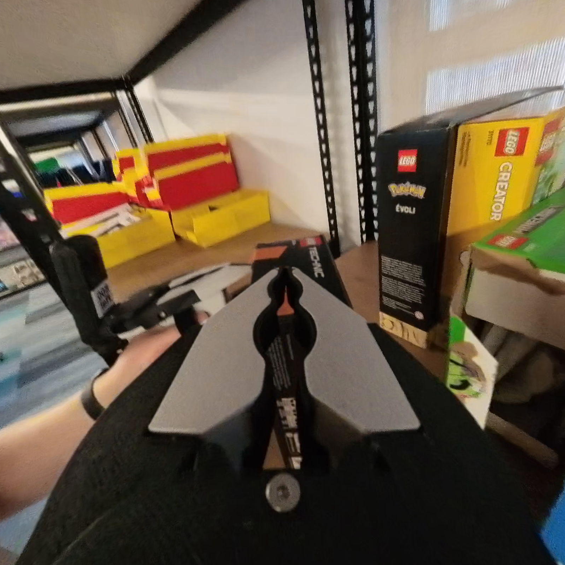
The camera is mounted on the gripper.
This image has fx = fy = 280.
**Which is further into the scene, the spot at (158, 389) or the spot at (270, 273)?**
The spot at (270, 273)

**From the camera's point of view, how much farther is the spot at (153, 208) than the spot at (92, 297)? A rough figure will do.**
83 cm

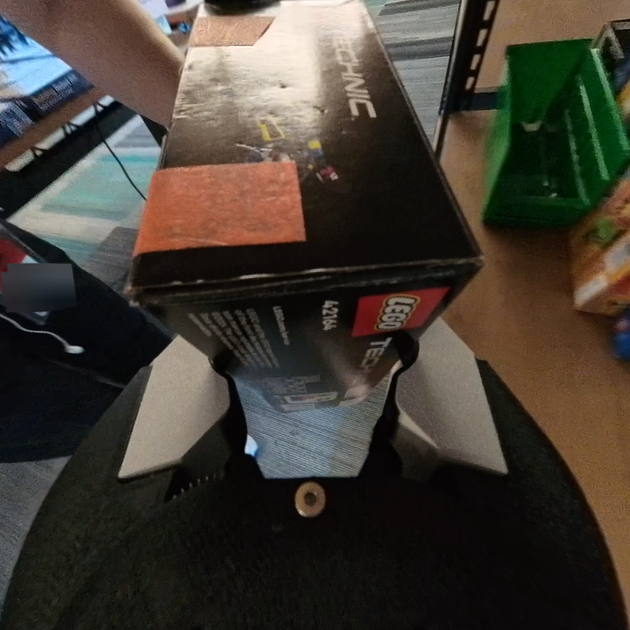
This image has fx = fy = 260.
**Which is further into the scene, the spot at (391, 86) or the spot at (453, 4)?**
The spot at (453, 4)

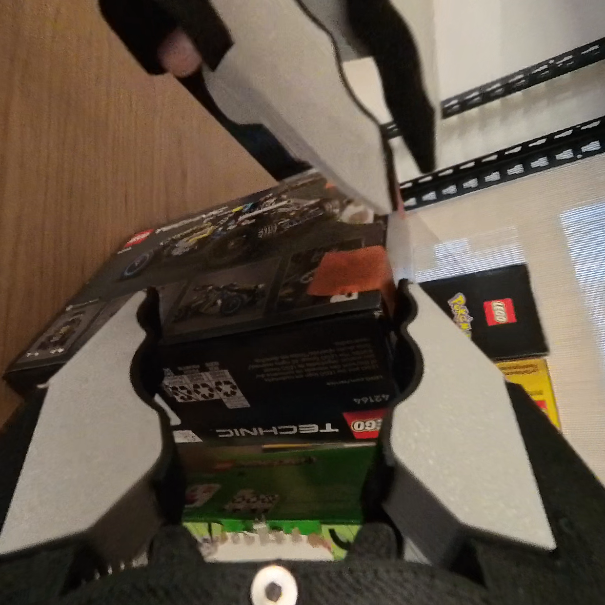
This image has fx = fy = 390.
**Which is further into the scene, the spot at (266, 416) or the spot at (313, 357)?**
The spot at (266, 416)

